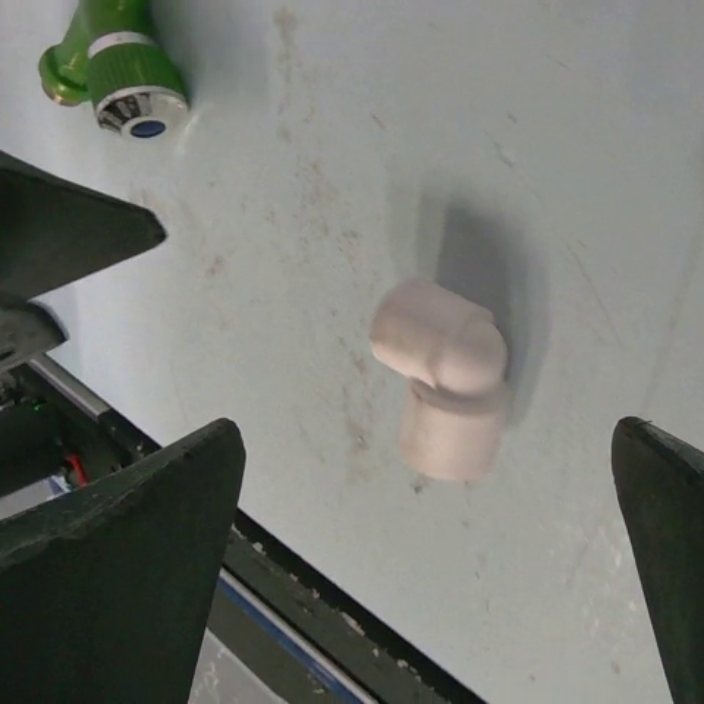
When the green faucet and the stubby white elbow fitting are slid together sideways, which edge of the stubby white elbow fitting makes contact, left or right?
left
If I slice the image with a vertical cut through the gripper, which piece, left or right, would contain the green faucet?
left
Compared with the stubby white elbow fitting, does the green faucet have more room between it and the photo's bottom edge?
yes
